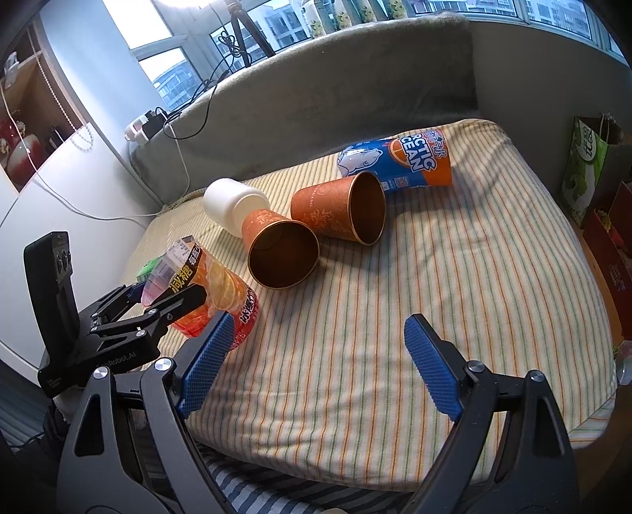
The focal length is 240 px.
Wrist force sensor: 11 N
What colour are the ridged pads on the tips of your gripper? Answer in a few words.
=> Blue
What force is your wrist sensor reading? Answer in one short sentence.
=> My wrist force sensor reads 11 N.
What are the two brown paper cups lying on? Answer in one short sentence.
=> They are lying on a striped cloth.
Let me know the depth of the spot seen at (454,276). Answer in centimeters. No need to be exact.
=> ~18 centimetres
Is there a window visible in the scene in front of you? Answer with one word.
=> Yes
